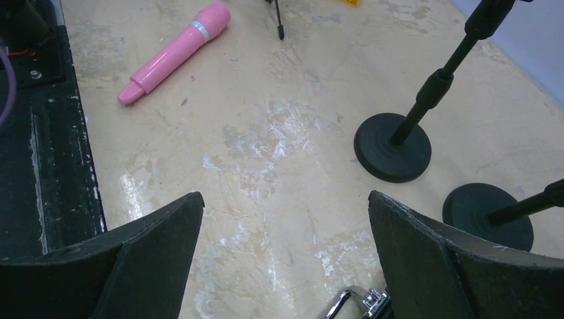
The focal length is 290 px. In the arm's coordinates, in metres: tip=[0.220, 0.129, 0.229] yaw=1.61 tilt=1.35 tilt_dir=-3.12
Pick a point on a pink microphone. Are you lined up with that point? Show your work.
Pink microphone: at (208, 24)
Going straight down, the gripper lands at: (275, 282)
Error right in the picture ≈ -0.116 m
Error up in the picture ≈ 0.381 m
Picture right, in the arm's axes = (cos(yaw), sin(yaw)) = (cos(1.61), sin(1.61)) = (-0.039, 0.999)
Picture up, in the arm's axes = (-sin(yaw), cos(yaw)) = (-0.999, -0.039)
Move = error right * picture right + error up * picture up = -0.116 * (-0.039, 0.999) + 0.381 * (-0.999, -0.039) = (-0.376, -0.131) m
New position = tip + move = (0.220, 0.129) + (-0.376, -0.131) = (-0.156, -0.002) m
Distance to move = sqrt((-0.376)^2 + (-0.131)^2) = 0.398 m
Lined up (within 0.02 m)? 0.398 >= 0.02, so no
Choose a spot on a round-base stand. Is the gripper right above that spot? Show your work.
Round-base stand: at (396, 163)
Going straight down, the gripper lands at: (275, 282)
Error right in the picture ≈ 0.163 m
Error up in the picture ≈ 0.149 m
Picture right, in the arm's axes = (cos(yaw), sin(yaw)) = (cos(1.61), sin(1.61)) = (-0.039, 0.999)
Picture up, in the arm's axes = (-sin(yaw), cos(yaw)) = (-0.999, -0.039)
Move = error right * picture right + error up * picture up = 0.163 * (-0.039, 0.999) + 0.149 * (-0.999, -0.039) = (-0.155, 0.157) m
New position = tip + move = (0.220, 0.129) + (-0.155, 0.157) = (0.065, 0.286) m
Distance to move = sqrt((-0.155)^2 + 0.157^2) = 0.221 m
Lined up (within 0.02 m)? 0.221 >= 0.02, so no
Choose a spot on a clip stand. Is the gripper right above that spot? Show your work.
Clip stand: at (482, 211)
Going straight down, the gripper lands at: (275, 282)
Error right in the picture ≈ 0.265 m
Error up in the picture ≈ 0.083 m
Picture right, in the arm's axes = (cos(yaw), sin(yaw)) = (cos(1.61), sin(1.61)) = (-0.039, 0.999)
Picture up, in the arm's axes = (-sin(yaw), cos(yaw)) = (-0.999, -0.039)
Move = error right * picture right + error up * picture up = 0.265 * (-0.039, 0.999) + 0.083 * (-0.999, -0.039) = (-0.093, 0.261) m
New position = tip + move = (0.220, 0.129) + (-0.093, 0.261) = (0.127, 0.390) m
Distance to move = sqrt((-0.093)^2 + 0.261^2) = 0.277 m
Lined up (within 0.02 m)? 0.277 >= 0.02, so no
